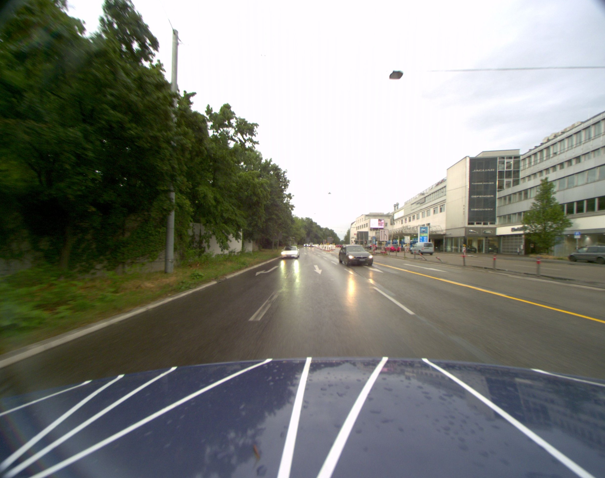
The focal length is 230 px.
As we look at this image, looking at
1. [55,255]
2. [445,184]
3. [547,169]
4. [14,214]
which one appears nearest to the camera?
[14,214]

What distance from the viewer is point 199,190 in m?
14.8

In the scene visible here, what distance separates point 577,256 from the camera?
74.9 feet

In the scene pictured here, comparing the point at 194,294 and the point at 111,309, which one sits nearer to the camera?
the point at 111,309

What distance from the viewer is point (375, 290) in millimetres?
7746

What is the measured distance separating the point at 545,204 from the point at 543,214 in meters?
1.28

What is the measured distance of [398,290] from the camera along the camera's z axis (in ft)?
24.9

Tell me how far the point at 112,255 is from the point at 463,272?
16949mm

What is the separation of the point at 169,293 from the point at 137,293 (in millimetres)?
861

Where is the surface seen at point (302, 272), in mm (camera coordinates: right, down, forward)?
(55, 2001, 13451)

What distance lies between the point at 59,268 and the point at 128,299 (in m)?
3.88

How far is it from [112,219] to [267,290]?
626 cm

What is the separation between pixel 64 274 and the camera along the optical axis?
7605 mm

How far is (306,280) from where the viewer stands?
1037 cm

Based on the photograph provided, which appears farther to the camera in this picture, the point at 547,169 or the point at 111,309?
the point at 547,169

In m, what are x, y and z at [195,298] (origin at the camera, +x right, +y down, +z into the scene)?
(-3.52, 1.96, 7.51)

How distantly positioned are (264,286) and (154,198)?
5471mm

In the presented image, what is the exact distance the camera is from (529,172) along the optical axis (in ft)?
130

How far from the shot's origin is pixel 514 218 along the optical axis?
38.3 metres

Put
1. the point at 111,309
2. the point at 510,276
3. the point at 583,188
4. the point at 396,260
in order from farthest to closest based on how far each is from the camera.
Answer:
1. the point at 583,188
2. the point at 396,260
3. the point at 510,276
4. the point at 111,309

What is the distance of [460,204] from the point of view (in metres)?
45.6

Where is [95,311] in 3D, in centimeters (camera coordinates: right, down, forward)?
(-472, 166, 527)

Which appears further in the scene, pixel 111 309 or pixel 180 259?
pixel 180 259
